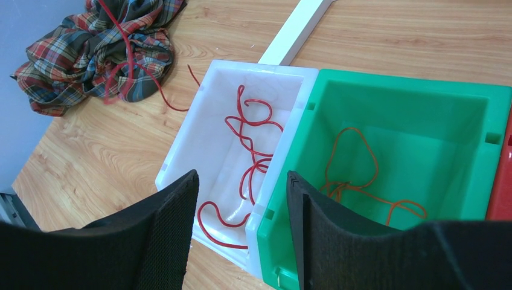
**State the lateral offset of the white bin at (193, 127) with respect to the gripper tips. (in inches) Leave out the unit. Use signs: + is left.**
2.2

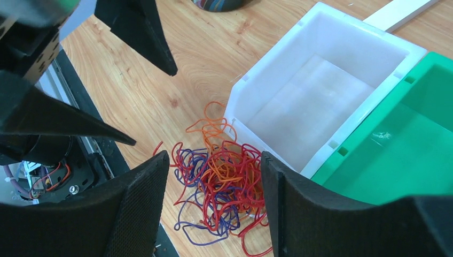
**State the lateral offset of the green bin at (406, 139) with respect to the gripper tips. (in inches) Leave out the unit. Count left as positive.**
-8.3

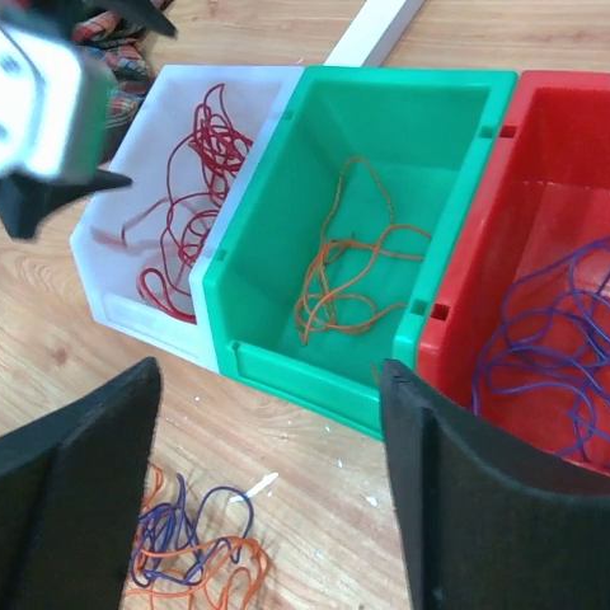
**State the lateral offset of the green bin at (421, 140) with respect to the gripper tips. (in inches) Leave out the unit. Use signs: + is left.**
-3.1

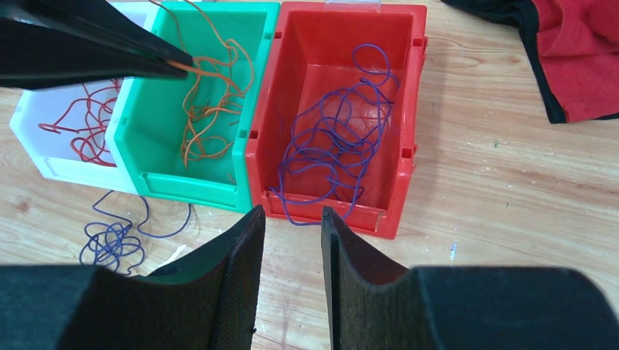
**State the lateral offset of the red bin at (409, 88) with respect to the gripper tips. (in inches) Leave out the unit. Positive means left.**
-3.2

